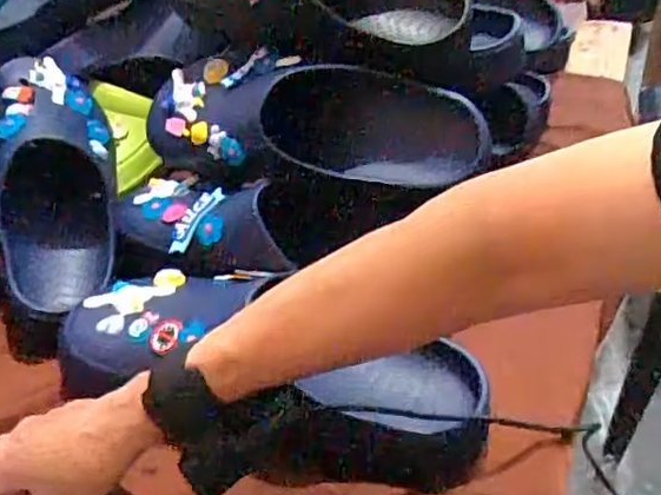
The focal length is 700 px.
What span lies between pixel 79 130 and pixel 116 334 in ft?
0.685

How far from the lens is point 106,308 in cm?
50.7

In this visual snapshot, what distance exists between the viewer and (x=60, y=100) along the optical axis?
2.020ft

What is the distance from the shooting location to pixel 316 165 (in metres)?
0.555

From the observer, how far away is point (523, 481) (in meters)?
0.459

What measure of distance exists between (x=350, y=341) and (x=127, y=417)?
0.420 feet

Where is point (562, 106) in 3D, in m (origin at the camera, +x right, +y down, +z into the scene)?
(0.288, -0.176, 0.862)

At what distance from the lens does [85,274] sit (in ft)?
1.899

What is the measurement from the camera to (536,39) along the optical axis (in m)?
0.671

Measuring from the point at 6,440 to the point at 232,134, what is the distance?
0.907 ft

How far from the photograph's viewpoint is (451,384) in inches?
18.98

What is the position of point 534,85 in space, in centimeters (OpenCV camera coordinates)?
(22.0, -17.7, 74.9)

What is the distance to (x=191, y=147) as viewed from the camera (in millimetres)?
606

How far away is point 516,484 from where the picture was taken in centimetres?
45.8

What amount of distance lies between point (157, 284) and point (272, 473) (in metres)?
0.164

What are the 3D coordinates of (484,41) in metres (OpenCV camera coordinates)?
(0.135, -0.181, 0.603)
